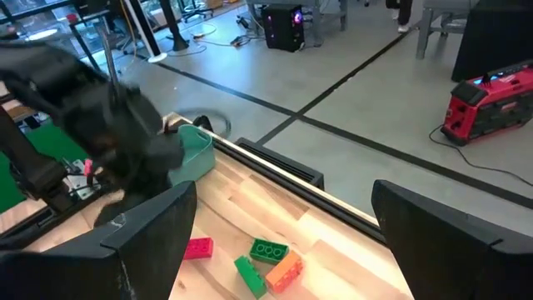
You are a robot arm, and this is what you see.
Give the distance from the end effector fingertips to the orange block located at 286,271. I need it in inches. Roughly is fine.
15
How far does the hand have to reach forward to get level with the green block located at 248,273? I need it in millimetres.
245
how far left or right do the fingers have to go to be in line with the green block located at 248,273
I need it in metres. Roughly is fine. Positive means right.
-0.04
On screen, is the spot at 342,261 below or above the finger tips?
below
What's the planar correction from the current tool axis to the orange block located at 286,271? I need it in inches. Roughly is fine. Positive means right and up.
(1, -11)
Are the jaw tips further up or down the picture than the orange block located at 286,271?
up
